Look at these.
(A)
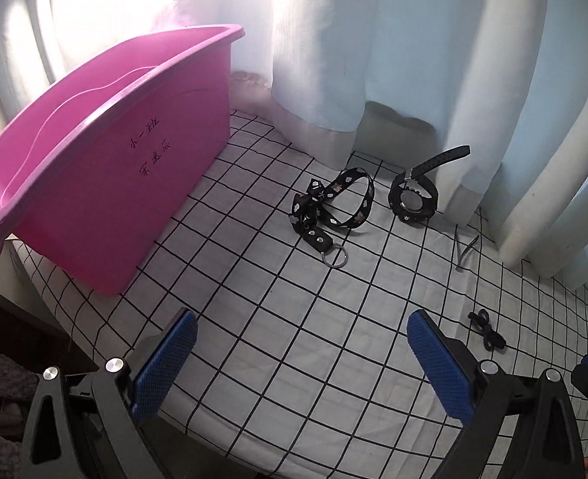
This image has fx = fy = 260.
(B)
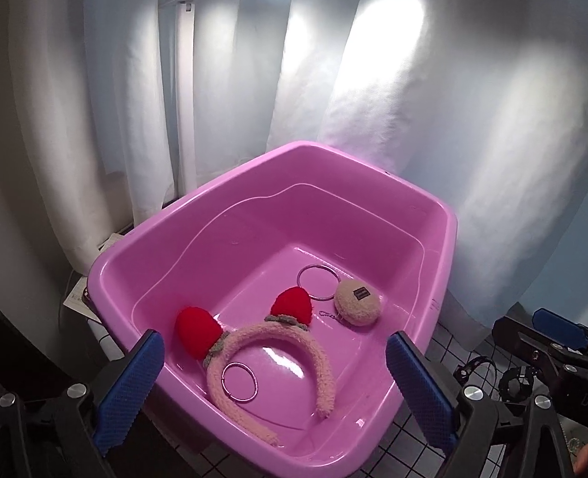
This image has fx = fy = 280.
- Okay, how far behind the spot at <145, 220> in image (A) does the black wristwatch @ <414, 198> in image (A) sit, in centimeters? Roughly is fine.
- 7 centimetres, approximately.
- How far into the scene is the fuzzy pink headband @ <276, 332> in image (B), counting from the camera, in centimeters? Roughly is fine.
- Depth: 34 centimetres.
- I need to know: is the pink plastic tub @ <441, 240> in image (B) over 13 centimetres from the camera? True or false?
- True
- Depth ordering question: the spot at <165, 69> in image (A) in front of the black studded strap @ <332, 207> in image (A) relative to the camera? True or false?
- True
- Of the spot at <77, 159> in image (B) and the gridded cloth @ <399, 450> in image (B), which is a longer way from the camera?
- I think the spot at <77, 159> in image (B).
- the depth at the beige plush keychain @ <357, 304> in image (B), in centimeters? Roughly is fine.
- Around 39 centimetres.
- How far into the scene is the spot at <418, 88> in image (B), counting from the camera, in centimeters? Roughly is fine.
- Looks like 29 centimetres.
